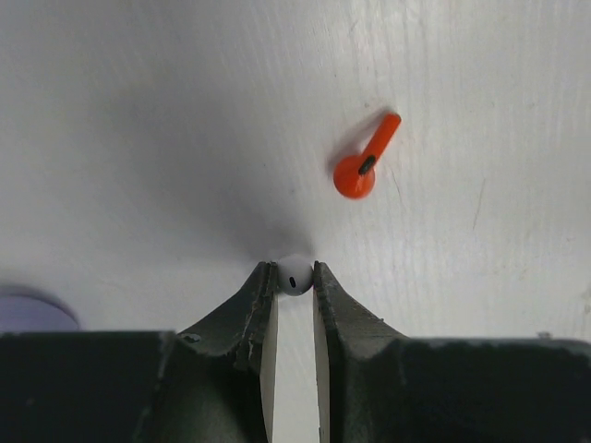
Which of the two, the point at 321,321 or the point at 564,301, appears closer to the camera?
the point at 321,321

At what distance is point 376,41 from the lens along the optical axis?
11.2 centimetres

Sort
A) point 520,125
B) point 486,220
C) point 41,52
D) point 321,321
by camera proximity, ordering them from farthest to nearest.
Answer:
point 486,220 → point 520,125 → point 41,52 → point 321,321

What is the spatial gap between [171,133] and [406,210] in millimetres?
94

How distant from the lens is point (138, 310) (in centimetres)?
16.5

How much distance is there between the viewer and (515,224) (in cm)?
15.4

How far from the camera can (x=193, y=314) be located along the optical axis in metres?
0.169

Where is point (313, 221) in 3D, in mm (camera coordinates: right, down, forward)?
(7, -2, 146)

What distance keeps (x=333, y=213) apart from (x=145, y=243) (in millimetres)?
77

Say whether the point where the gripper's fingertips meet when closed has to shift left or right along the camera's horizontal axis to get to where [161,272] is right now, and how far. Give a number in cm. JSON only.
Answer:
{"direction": "left", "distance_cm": 5.8}

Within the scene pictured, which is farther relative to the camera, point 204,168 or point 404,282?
point 404,282

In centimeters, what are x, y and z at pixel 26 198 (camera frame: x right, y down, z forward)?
(-9.9, -1.0, 13.2)

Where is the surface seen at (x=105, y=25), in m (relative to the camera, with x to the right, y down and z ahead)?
(-0.055, -0.058, 0.104)

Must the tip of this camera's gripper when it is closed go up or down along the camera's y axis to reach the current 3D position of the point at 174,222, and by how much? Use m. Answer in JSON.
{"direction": "up", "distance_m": 0.019}

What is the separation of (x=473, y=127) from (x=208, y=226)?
10.6 cm

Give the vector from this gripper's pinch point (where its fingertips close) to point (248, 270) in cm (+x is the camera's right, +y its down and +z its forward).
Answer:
(-2.0, 0.2, 0.8)

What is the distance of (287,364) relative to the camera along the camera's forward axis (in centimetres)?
19.4

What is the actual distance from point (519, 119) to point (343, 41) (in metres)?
0.071

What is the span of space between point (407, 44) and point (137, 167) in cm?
10.0

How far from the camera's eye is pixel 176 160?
0.128 meters

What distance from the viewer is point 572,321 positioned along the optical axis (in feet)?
0.628

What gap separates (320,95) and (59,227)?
0.364ft

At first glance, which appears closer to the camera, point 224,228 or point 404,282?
point 224,228

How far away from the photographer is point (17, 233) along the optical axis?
5.48 inches

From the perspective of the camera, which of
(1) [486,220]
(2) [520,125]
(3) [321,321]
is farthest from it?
(1) [486,220]

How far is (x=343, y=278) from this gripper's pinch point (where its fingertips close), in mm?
26

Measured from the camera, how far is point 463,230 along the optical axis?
15.4cm
